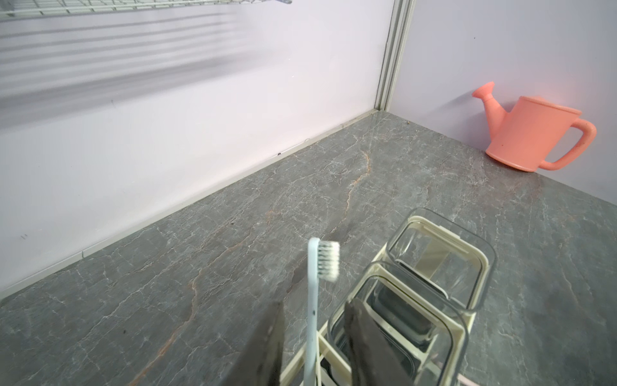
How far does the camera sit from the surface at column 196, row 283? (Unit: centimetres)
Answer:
27.8 cm
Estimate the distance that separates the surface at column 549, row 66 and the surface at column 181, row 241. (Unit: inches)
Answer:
28.7 in
